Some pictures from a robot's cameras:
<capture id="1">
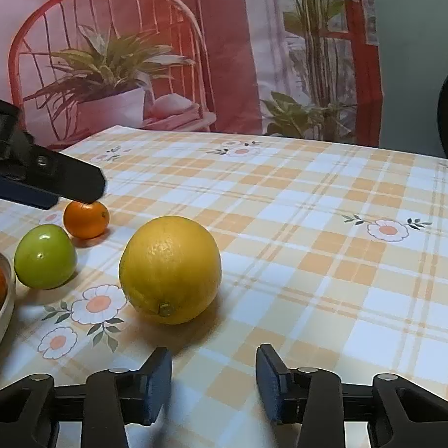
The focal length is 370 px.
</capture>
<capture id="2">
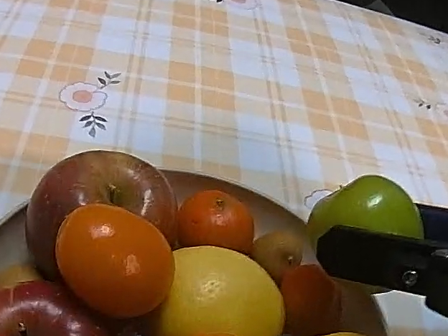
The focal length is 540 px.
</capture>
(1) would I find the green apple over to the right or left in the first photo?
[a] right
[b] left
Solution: [b] left
